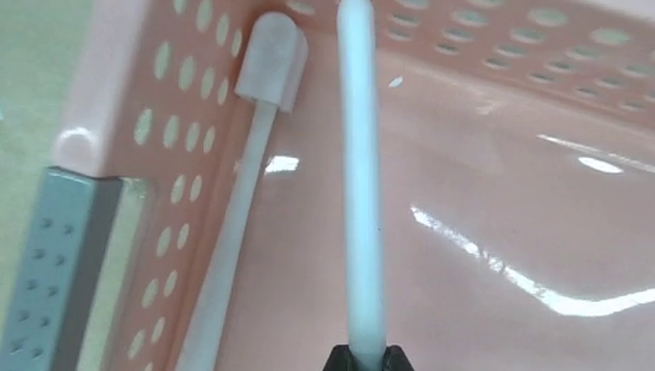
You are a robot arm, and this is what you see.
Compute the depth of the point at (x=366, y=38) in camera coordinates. 128 millimetres.
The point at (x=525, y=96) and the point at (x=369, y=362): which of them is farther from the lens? The point at (x=525, y=96).
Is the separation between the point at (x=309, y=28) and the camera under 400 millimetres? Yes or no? Yes.
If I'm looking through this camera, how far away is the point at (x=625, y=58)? 138 millimetres.
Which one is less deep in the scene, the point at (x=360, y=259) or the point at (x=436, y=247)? The point at (x=360, y=259).
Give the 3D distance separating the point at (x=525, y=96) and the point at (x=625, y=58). 56 millimetres.
